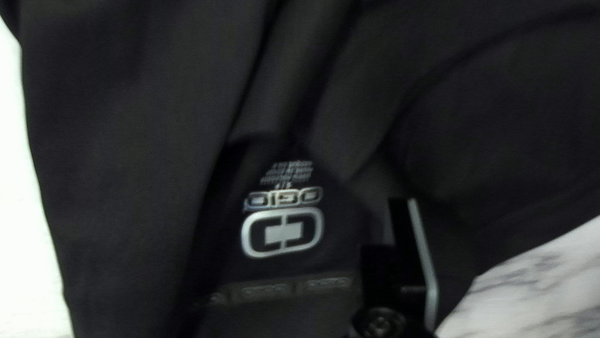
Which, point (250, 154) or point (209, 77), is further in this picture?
point (250, 154)

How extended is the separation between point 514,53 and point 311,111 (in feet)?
0.307

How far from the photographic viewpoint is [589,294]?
334mm

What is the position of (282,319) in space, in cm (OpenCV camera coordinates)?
(-0.8, 7.4, 27.9)

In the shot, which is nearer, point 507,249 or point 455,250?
point 455,250

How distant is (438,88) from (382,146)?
3.4 centimetres

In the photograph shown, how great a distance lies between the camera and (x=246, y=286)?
26.7 centimetres

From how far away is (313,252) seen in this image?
10.66 inches

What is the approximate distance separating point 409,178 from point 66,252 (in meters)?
0.146

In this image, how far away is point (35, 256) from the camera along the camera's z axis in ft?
0.795

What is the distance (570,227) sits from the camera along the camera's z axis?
11.79 inches

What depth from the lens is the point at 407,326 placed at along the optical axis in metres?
0.102

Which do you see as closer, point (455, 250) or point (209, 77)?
point (209, 77)

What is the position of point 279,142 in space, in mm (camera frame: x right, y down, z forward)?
(-8, -10, 231)

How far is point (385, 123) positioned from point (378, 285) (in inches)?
4.43

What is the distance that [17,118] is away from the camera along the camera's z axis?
0.216 metres

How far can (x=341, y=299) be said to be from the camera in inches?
11.21

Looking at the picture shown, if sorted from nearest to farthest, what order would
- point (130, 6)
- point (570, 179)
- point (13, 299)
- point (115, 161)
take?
point (130, 6) < point (115, 161) < point (13, 299) < point (570, 179)

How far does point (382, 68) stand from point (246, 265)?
109 mm

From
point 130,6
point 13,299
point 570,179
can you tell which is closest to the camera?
point 130,6

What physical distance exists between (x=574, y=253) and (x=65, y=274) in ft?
0.861

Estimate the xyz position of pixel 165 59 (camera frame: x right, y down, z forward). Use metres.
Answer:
(-0.046, -0.037, 0.202)

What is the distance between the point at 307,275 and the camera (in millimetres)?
275
